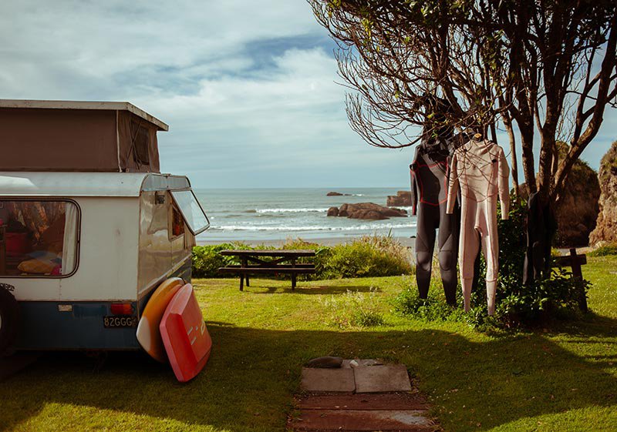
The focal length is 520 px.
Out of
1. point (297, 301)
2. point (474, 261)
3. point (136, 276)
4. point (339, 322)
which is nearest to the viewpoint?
point (136, 276)

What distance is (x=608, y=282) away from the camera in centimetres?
1172

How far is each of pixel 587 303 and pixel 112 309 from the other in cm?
840

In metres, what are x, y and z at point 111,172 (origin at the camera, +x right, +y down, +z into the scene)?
(-2.40, -0.54, 6.31)

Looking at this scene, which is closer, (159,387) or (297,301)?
(159,387)

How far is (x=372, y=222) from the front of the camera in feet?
154

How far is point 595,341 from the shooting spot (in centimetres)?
727

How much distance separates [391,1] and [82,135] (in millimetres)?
4269

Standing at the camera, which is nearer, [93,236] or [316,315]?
[93,236]

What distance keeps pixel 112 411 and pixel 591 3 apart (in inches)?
305

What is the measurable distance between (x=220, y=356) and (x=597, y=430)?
4508 mm

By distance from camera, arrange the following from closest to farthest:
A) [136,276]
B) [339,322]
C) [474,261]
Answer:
[136,276] → [474,261] → [339,322]

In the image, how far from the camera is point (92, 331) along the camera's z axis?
18.9ft

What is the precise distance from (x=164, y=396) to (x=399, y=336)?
12.3 ft

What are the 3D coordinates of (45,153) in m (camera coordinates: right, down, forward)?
(-3.25, -0.77, 6.40)

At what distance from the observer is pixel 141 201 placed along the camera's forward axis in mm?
5836

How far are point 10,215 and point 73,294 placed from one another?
1180 mm

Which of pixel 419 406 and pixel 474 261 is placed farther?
pixel 474 261

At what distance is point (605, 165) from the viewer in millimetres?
20344

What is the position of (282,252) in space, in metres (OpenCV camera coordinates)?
(-0.62, 0.89, 12.51)

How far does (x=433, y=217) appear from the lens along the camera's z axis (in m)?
7.71

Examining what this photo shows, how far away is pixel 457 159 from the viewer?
703 centimetres

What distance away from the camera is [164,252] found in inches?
270
